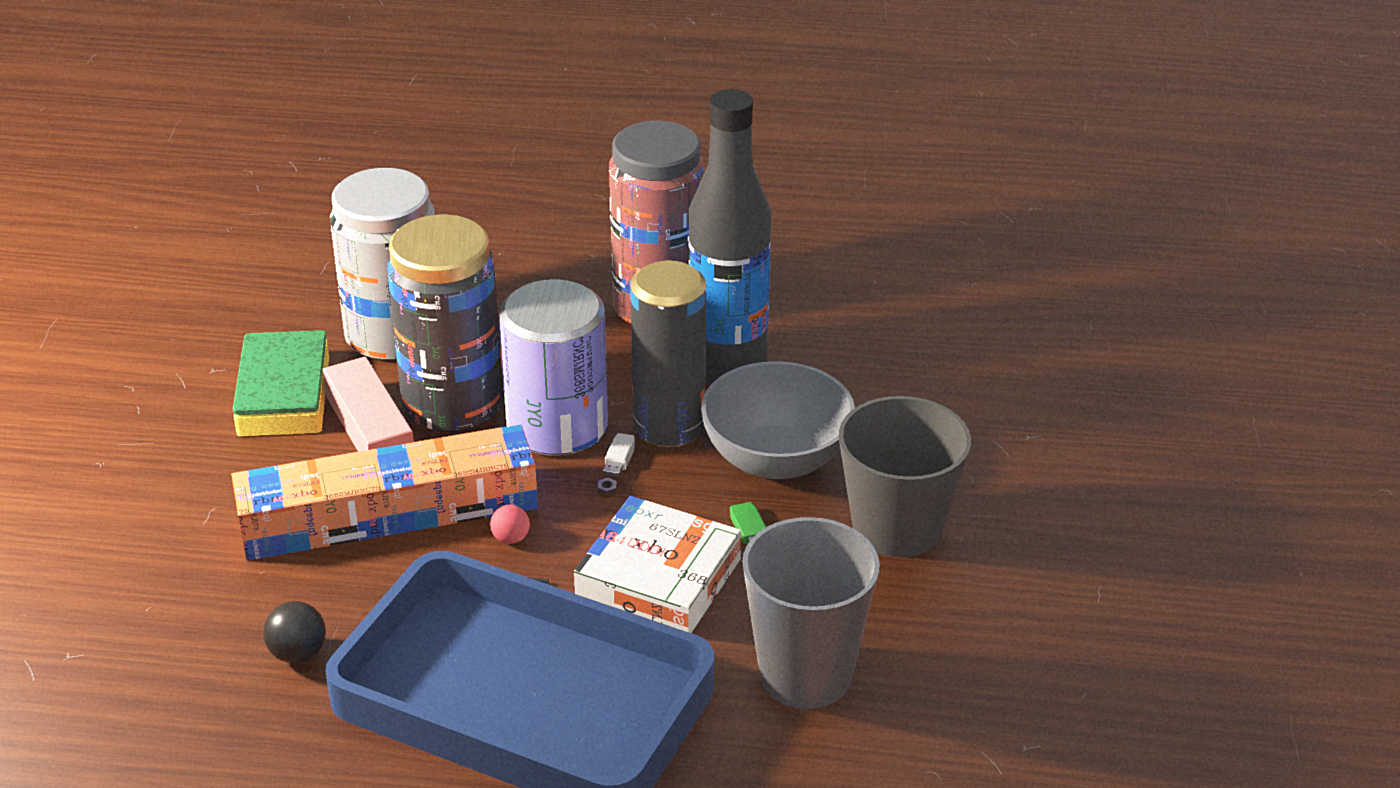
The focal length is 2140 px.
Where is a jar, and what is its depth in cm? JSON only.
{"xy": [445, 322], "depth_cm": 150.3}
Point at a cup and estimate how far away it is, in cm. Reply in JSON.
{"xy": [809, 637], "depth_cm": 130.1}
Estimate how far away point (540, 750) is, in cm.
132.0
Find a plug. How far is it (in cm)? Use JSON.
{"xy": [746, 520], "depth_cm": 148.3}
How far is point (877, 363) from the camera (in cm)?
163.8
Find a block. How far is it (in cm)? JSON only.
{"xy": [365, 406], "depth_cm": 154.8}
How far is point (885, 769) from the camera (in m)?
1.312
